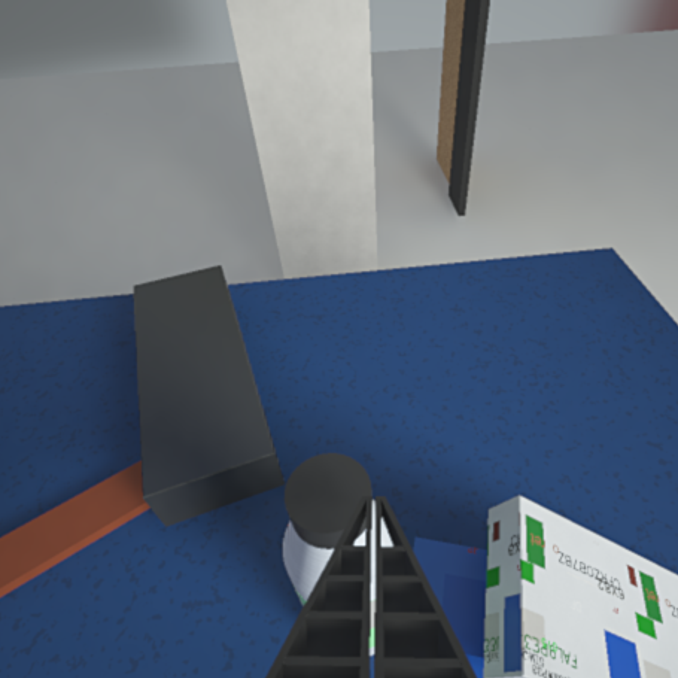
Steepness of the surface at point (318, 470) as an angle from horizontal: 0°
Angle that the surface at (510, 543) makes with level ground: 58°
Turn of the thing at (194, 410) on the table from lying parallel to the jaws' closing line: 68°
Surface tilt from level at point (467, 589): 0°
